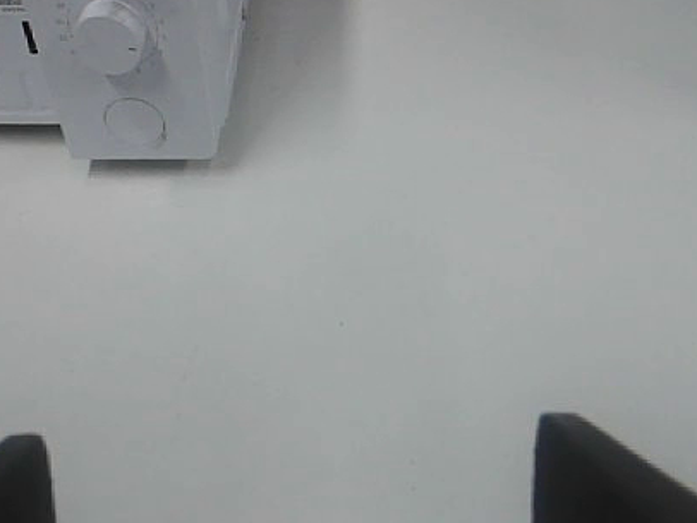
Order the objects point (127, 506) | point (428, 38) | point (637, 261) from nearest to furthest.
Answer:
point (127, 506) < point (637, 261) < point (428, 38)

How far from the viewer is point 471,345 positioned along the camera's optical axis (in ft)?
1.464

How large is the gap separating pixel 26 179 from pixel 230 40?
0.515 ft

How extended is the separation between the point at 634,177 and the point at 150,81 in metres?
0.292

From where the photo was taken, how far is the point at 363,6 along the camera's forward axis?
660 mm

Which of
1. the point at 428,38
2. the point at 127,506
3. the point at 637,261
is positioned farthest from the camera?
the point at 428,38

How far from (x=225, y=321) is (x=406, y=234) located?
0.389ft

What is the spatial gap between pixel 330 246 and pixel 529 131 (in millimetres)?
162

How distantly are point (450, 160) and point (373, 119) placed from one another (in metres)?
0.062

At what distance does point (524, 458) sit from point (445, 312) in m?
0.090

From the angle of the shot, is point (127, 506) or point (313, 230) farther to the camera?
point (313, 230)

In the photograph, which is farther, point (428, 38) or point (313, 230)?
point (428, 38)

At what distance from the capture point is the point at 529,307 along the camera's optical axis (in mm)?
464

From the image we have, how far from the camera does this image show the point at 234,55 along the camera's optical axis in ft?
1.859

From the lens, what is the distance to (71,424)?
41.0cm

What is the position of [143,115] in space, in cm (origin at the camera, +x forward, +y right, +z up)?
(48.8, -11.8, 8.4)

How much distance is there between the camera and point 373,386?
42.9 cm

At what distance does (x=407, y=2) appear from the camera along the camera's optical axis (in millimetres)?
664

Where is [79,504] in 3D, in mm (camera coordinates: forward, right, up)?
(382, -121, -110)

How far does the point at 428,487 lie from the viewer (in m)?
0.393

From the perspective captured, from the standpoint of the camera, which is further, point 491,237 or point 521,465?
point 491,237

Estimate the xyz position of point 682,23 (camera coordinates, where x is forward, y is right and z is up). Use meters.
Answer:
(0.648, 0.240, 0.173)

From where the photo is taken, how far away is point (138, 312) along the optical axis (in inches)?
17.98
